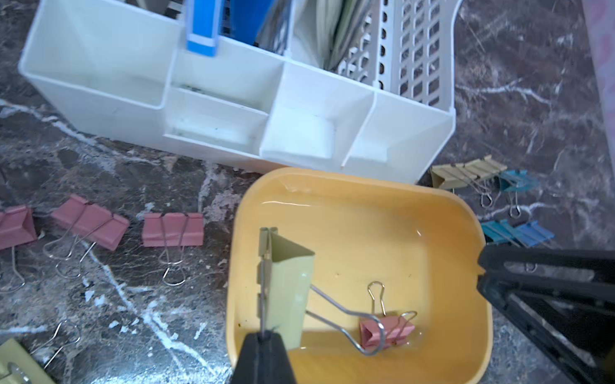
Input: How far is the dark marble table at (140, 182) from where the picture was taken?
Output: The dark marble table at (140, 182) sits about 9 inches away.
Input: Determine whether the spot at (33, 194) is positioned farther from the camera than the shallow yellow-orange plastic storage box at (451, 307). Return a boolean.
Output: False
Input: What's the depth to the spot at (440, 355)?
Output: Roughly 12 inches.
Input: What depth would a depth sensor at the camera report for the spot at (558, 162)?
Output: Depth: 19 inches.
Input: the depth at the spot at (111, 59)?
Output: Approximately 9 inches.
Input: Give me the range from the camera to the spot at (197, 81).
Output: Estimated at 10 inches.
